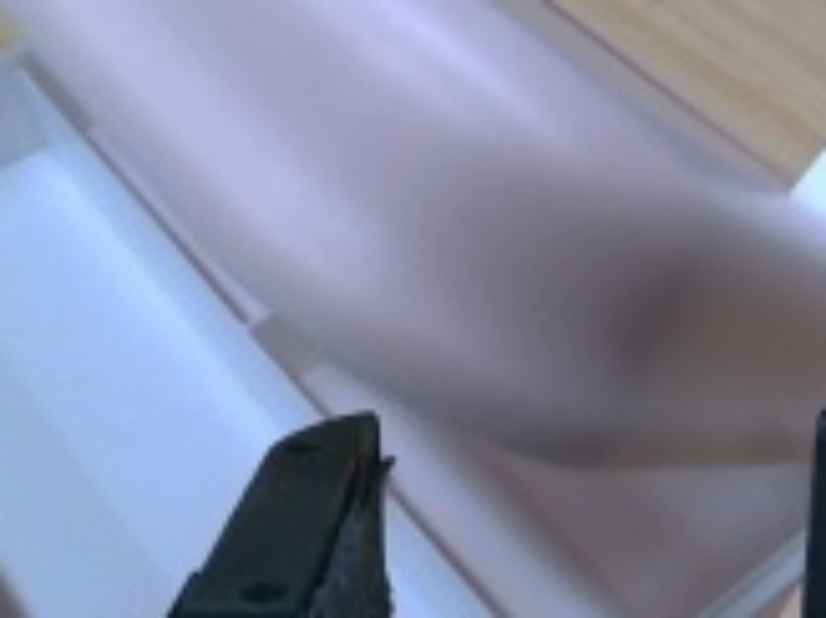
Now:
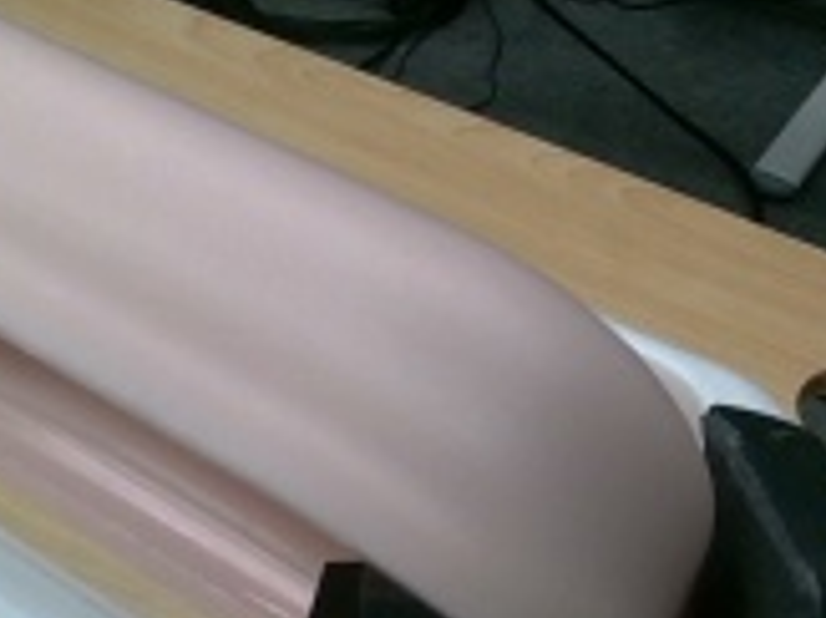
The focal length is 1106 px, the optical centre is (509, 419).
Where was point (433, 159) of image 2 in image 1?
out of view
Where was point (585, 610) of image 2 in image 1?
moved
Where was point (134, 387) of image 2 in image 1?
moved
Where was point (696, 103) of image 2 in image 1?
out of view
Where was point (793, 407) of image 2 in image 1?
out of view
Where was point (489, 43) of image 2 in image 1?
out of view
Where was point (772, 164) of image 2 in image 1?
out of view
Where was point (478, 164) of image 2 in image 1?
out of view
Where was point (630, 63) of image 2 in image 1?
out of view
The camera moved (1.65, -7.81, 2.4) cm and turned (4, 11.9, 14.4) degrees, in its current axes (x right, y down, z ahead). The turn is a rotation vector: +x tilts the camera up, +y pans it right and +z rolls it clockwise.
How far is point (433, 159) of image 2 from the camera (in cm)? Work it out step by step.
Same point in image 1: out of view, so can't triangulate
Depth by eye ≈ 53.0 cm
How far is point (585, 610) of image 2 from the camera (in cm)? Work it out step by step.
Same point in image 1: it moved, so can't triangulate
Depth by eye ≈ 7.6 cm
